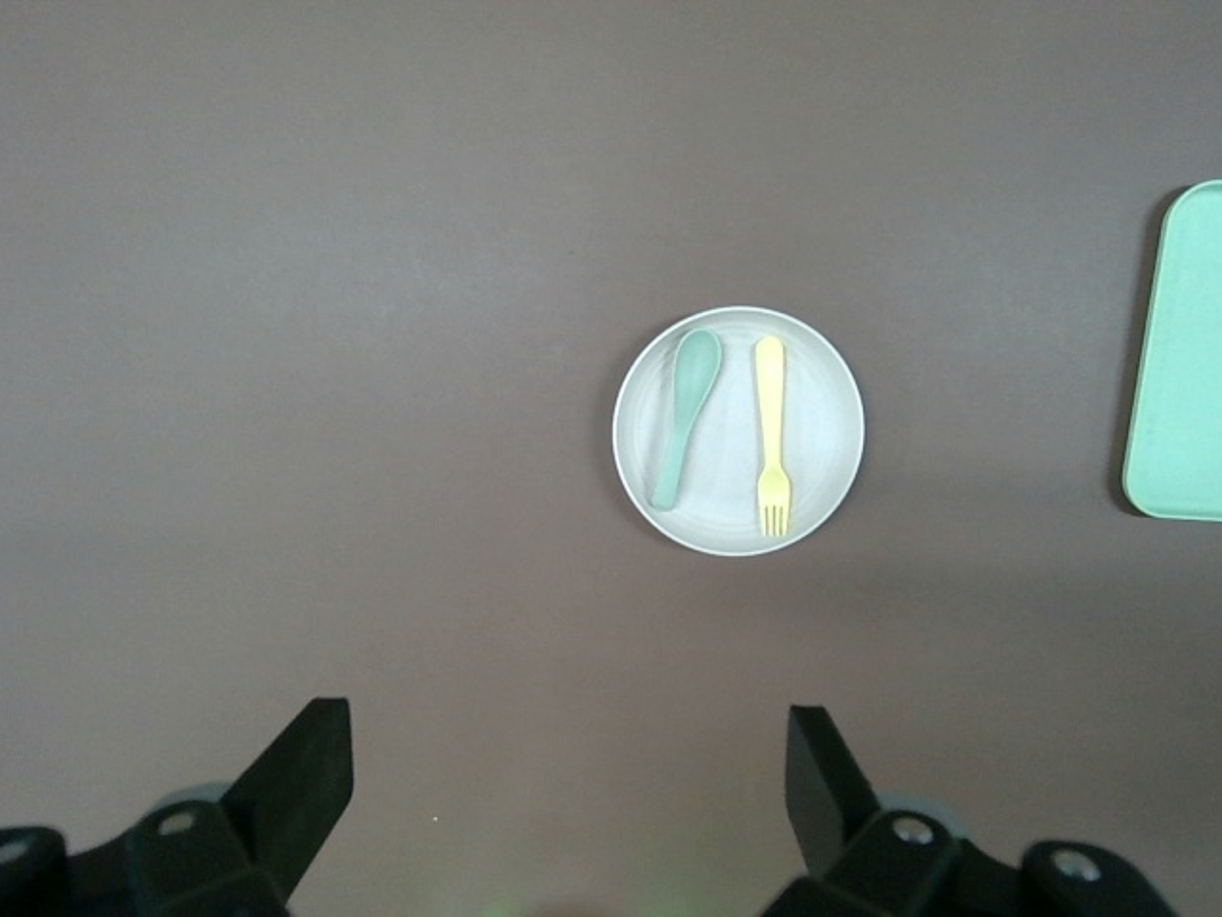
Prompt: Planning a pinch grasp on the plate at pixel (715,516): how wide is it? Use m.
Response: 0.202 m

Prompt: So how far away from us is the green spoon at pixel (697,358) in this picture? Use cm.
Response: 59.5 cm

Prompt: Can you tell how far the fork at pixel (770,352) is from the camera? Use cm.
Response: 59.6 cm

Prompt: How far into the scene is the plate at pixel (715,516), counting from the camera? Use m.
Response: 0.619 m

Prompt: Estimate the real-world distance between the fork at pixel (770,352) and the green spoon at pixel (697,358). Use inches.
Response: 2.3 in

